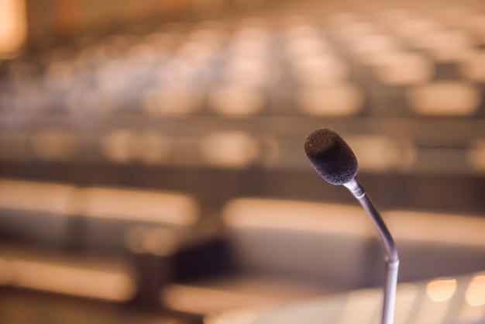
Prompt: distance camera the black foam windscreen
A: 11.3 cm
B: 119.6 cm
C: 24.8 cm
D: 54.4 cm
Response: D

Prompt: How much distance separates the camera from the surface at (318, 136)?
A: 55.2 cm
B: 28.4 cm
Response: A

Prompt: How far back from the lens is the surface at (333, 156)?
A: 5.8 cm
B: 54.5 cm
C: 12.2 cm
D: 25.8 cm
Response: B

